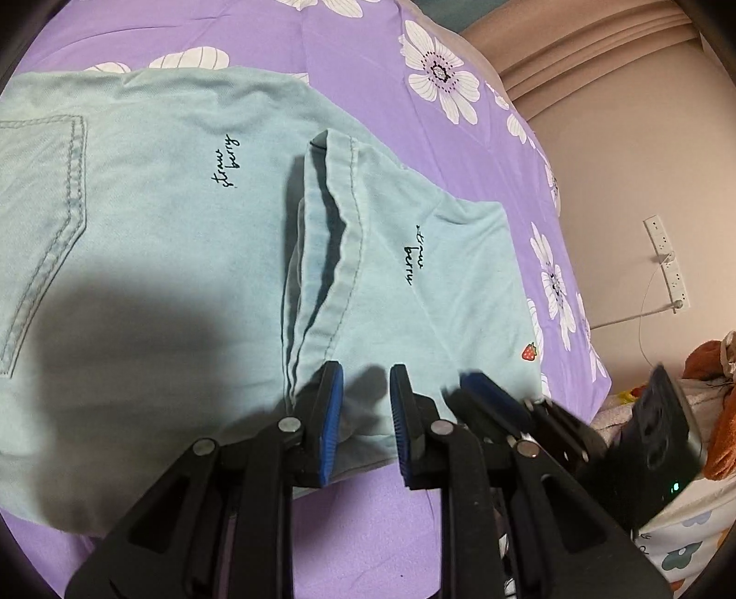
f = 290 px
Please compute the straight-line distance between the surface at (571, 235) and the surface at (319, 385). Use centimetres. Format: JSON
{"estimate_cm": 142.0}
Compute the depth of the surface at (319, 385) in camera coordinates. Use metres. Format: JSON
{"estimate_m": 0.104}
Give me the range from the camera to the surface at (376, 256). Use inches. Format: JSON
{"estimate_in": 5.4}
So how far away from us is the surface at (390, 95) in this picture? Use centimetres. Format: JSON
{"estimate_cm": 26.2}
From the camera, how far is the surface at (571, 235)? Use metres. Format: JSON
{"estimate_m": 1.072}
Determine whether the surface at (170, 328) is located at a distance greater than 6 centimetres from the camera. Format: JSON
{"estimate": true}
